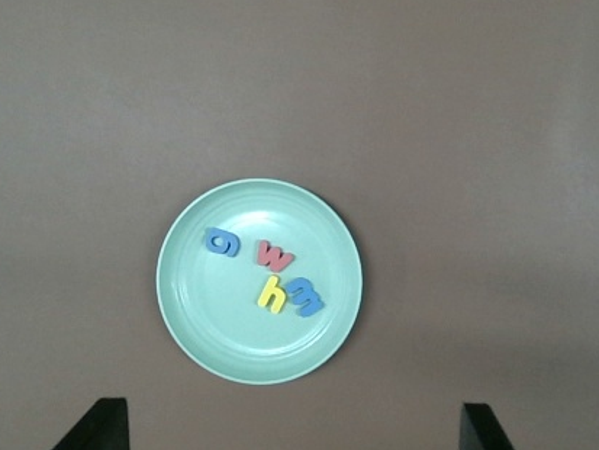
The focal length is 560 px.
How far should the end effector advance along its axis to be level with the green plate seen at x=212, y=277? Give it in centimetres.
39.9 centimetres
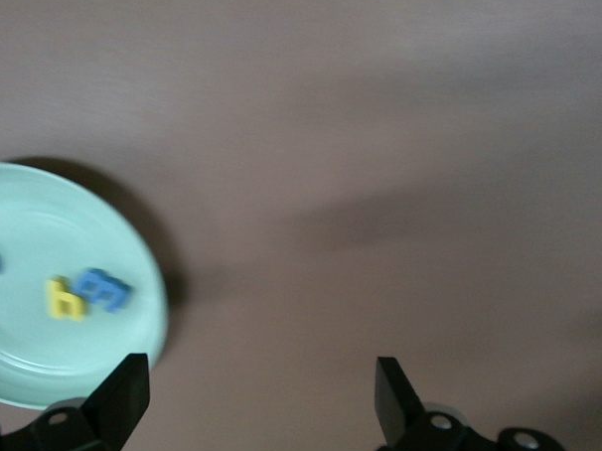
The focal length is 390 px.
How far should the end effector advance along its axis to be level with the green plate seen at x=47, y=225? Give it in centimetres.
12.3 centimetres
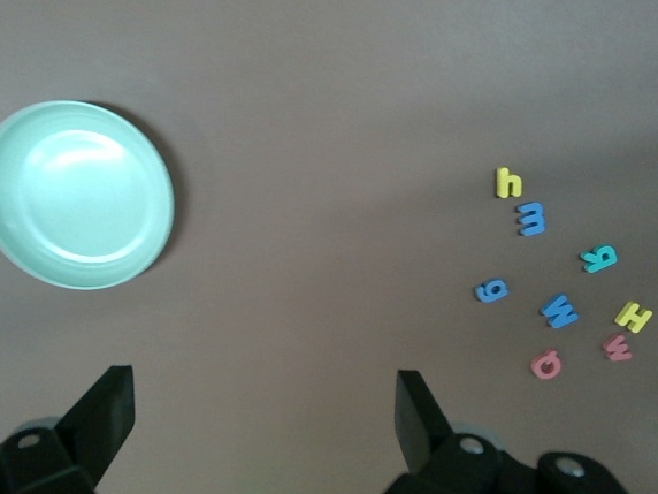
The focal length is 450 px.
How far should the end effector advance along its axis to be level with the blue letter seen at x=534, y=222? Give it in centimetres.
34.3 centimetres
